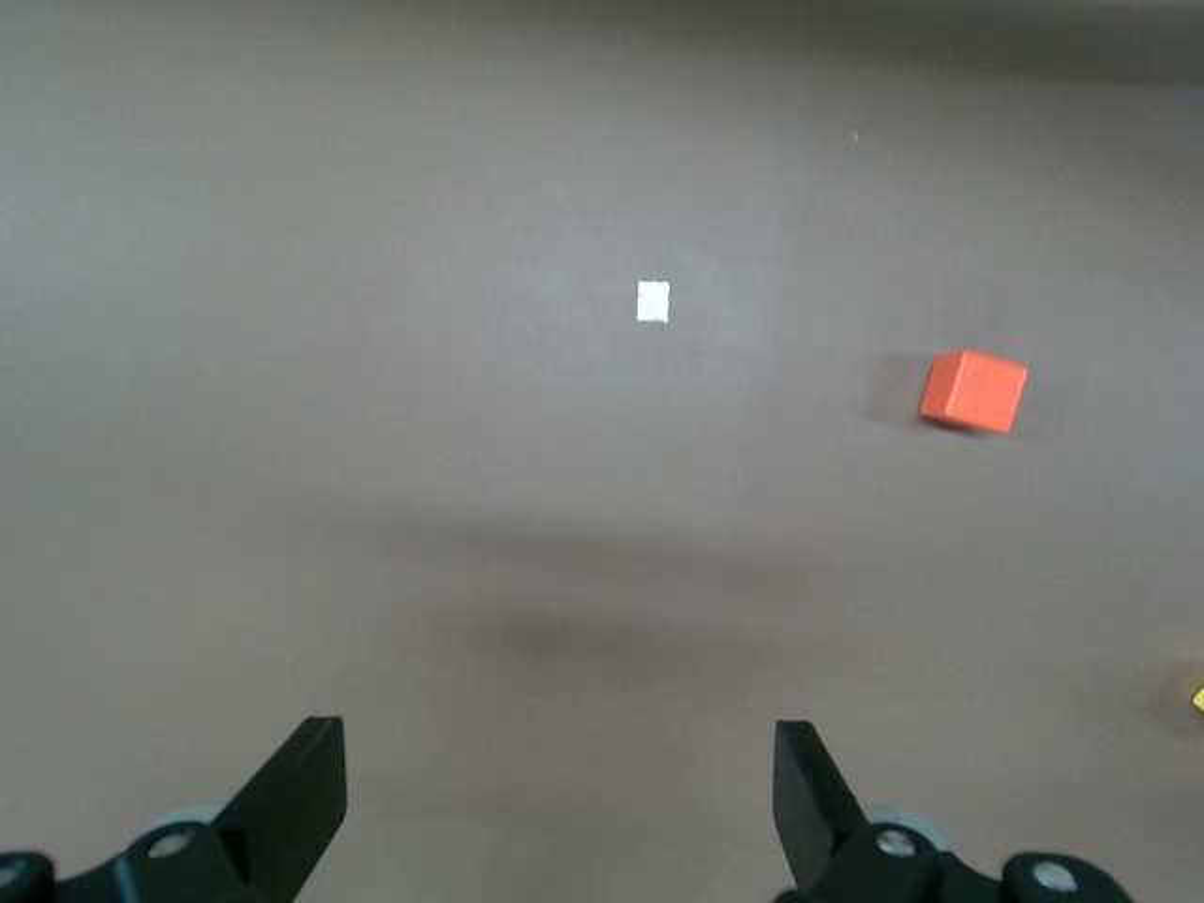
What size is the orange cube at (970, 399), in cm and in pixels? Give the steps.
Actual size ≈ 5.3 cm
Edge pixels: (963, 426), (984, 353)
Apparent size = √((984 - 963)² + (426 - 353)²) = 76 px
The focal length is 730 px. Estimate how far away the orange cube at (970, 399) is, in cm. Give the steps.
Distance = focal length × actual size / apparent size = 730 × 5.3 / 76 = 50.9 cm
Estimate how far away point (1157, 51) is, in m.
0.533
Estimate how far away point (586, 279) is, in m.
0.556
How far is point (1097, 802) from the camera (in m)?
0.604
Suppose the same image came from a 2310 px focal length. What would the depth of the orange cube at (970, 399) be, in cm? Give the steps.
Distance = focal length × actual size / apparent size = 2310 × 5.3 / 76 = 161.1 cm
